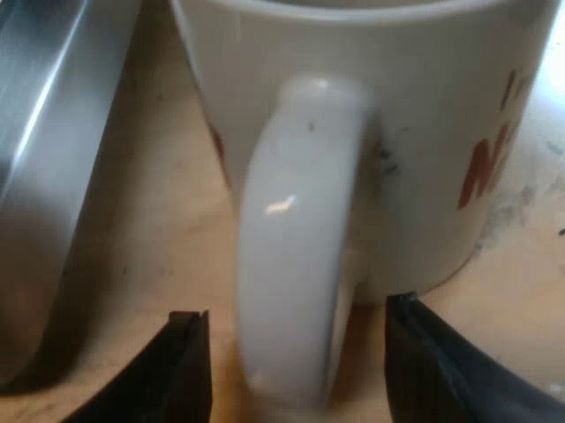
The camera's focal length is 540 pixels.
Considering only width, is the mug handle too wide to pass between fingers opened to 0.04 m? no
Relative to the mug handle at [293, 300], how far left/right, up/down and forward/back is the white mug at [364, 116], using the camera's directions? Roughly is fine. right 0.01 m, up 0.03 m and forward 0.01 m
